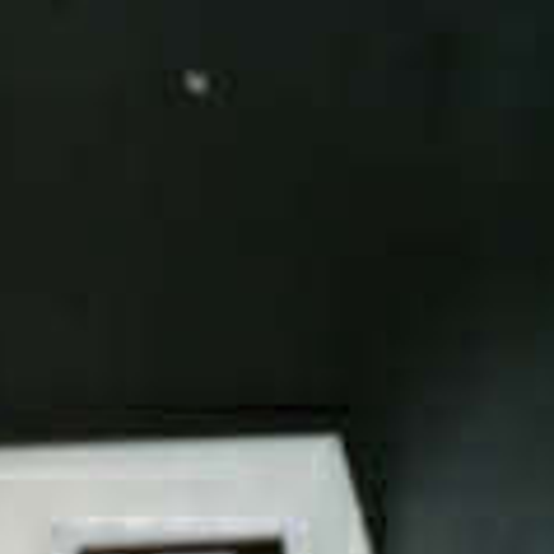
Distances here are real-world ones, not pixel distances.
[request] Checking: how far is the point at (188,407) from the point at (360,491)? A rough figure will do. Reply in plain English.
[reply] Around 23 millimetres, point to point.
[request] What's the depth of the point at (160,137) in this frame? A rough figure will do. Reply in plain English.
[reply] 87 millimetres or so.
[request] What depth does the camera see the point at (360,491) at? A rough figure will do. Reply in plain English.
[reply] Estimated at 94 millimetres.
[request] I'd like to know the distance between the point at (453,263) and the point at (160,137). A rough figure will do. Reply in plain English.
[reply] approx 37 millimetres
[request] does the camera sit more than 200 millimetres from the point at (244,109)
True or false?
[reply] False
